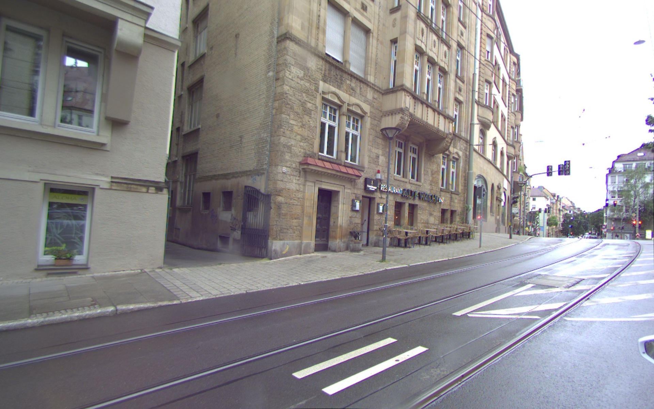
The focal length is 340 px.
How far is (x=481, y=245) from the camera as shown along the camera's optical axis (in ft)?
53.2

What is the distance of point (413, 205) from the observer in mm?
17736

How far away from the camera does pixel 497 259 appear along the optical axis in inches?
447

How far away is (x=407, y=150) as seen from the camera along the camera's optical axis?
1689cm

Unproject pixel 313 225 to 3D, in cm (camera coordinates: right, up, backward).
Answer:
(-59, -66, -1257)

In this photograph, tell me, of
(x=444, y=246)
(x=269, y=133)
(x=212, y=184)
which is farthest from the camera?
(x=444, y=246)

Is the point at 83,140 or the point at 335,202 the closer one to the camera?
the point at 83,140

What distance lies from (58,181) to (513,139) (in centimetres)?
4207

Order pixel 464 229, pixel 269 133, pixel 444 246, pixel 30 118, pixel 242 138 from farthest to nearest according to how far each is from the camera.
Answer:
pixel 464 229, pixel 444 246, pixel 242 138, pixel 269 133, pixel 30 118

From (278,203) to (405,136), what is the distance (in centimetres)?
884

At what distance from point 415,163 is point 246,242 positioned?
410 inches

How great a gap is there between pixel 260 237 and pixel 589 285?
866cm

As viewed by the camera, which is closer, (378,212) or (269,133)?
(269,133)

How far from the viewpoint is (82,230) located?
7644mm

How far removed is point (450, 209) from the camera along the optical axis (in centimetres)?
2152

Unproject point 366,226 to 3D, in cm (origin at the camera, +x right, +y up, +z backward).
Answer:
(163, -82, -1500)

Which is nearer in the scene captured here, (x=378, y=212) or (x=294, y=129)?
(x=294, y=129)

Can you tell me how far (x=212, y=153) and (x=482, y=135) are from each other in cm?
2099

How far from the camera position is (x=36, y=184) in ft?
22.4

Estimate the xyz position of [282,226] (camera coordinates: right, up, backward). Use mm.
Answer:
(-1543, -615, -10947)

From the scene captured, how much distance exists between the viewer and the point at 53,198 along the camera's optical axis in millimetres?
7307

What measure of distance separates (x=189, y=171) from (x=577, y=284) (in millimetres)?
15985

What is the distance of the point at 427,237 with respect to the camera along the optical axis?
17.9 metres
